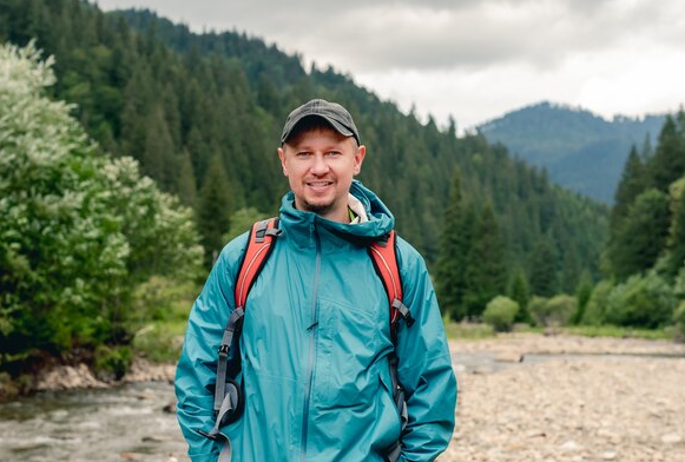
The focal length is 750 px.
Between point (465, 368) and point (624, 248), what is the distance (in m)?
46.5

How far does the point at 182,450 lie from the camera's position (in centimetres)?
1393

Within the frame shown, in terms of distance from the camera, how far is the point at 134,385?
23678mm

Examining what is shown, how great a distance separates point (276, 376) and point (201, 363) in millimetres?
418

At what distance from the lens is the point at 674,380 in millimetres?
25170

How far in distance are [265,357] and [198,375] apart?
1.23ft

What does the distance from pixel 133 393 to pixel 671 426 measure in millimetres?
14459

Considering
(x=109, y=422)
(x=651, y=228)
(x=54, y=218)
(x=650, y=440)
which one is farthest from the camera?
(x=651, y=228)

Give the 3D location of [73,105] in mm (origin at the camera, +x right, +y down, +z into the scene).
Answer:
(-8453, -3948, 23603)

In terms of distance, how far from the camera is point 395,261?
135 inches

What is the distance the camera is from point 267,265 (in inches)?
134

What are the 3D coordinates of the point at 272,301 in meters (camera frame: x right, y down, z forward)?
(-0.31, 0.31, 3.32)

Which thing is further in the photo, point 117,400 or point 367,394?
point 117,400

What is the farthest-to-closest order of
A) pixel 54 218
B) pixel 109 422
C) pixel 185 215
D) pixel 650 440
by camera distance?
pixel 185 215 → pixel 54 218 → pixel 109 422 → pixel 650 440

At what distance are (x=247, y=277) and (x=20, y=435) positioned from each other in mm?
13671

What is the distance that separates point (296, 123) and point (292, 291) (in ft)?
2.52

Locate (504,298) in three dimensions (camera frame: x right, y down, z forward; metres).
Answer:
(15.19, 6.38, 70.86)

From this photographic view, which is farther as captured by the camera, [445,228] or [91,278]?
[445,228]

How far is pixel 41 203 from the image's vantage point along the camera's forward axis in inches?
769

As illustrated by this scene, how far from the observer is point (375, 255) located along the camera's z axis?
3401mm

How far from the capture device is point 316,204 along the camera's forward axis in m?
3.44

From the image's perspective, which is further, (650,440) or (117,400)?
(117,400)

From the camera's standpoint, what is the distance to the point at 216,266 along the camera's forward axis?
3.49 m
